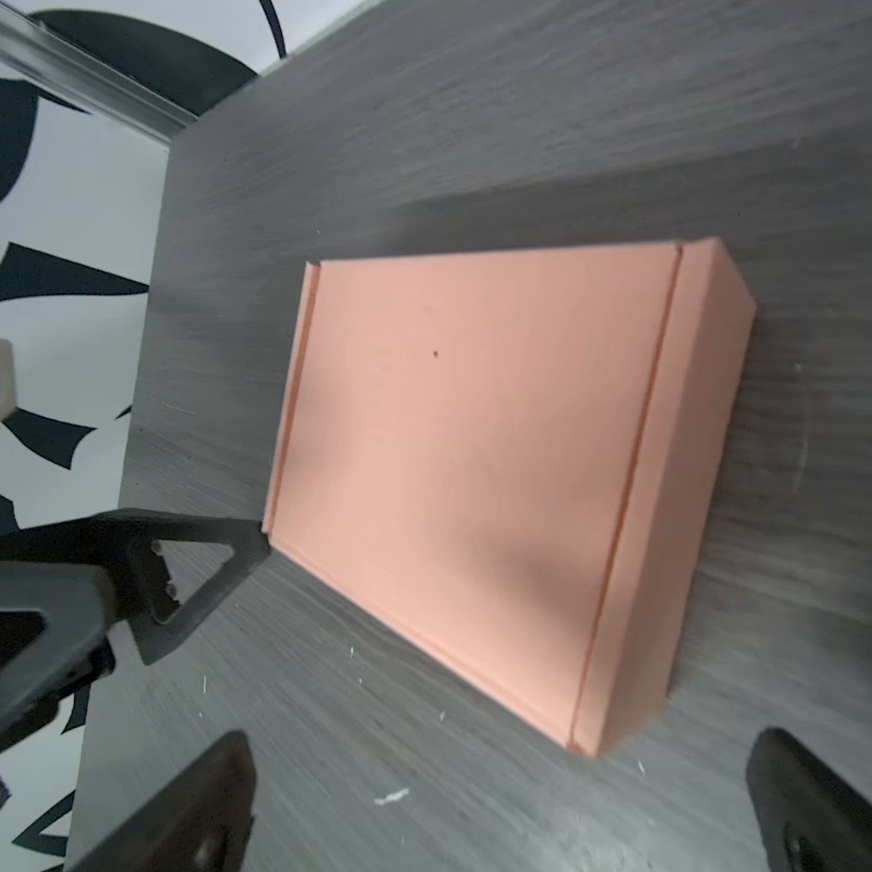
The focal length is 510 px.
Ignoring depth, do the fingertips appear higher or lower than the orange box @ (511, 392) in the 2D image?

lower

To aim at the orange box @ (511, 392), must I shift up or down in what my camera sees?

up

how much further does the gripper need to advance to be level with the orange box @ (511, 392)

65 mm

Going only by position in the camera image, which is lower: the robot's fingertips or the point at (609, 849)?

the point at (609, 849)

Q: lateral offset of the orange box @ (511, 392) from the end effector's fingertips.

3 mm to the right

